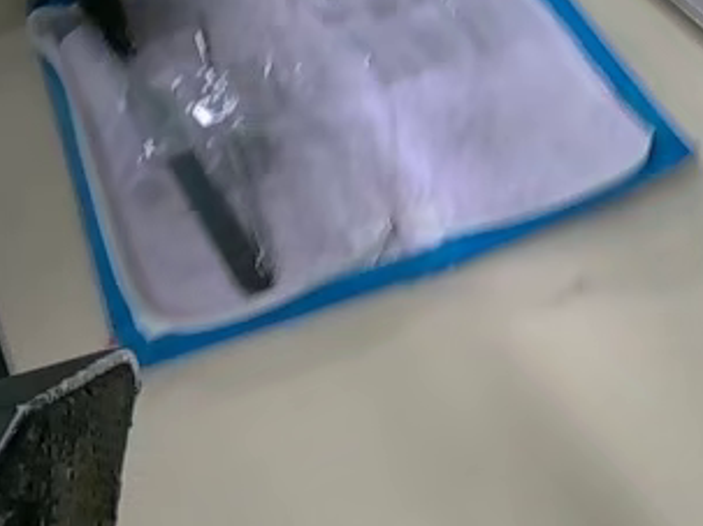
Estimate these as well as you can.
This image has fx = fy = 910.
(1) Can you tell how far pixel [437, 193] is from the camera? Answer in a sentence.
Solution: The depth of pixel [437, 193] is 0.279 meters.
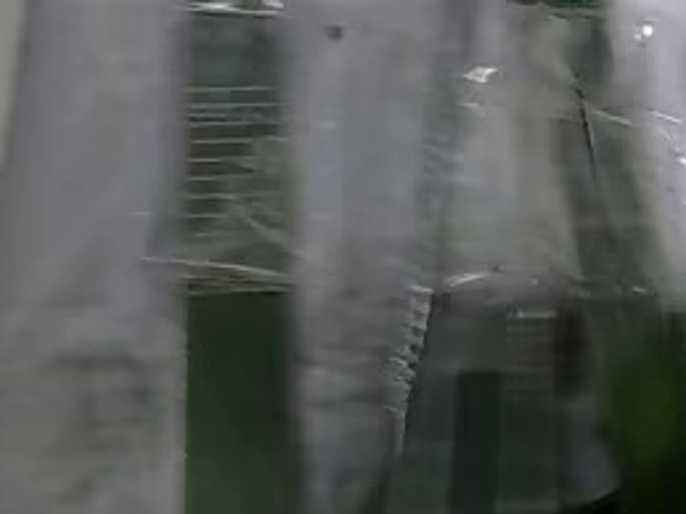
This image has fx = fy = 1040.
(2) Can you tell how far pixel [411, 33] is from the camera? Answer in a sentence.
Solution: The depth of pixel [411, 33] is 0.115 meters.
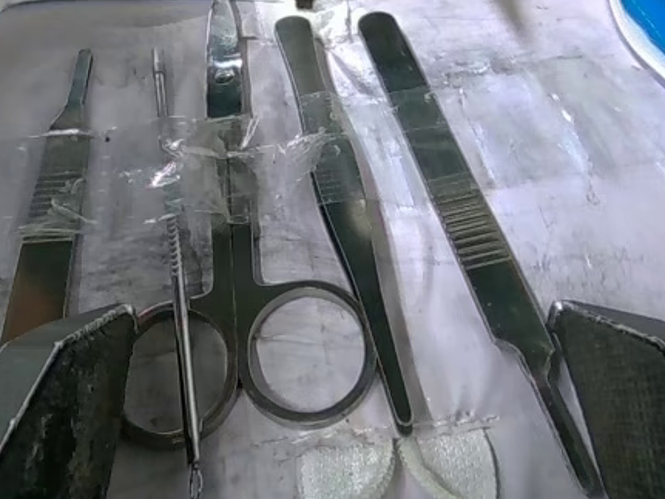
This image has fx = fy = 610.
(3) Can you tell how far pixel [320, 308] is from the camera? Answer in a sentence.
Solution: The depth of pixel [320, 308] is 0.101 meters.
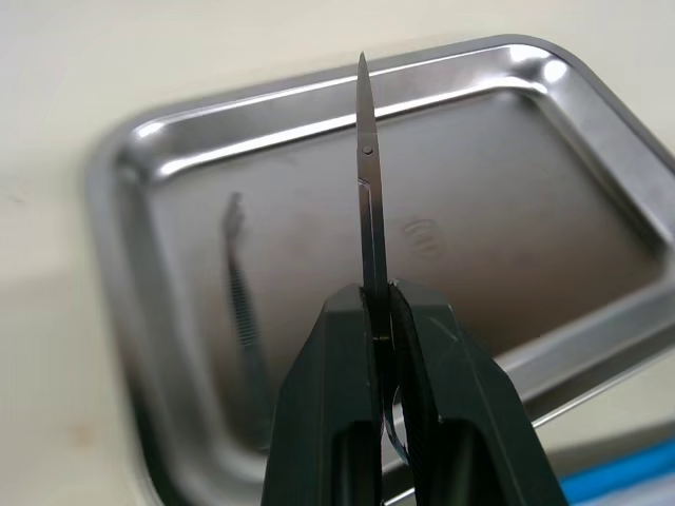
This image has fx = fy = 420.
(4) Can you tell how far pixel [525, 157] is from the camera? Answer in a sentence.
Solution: The depth of pixel [525, 157] is 0.261 meters.
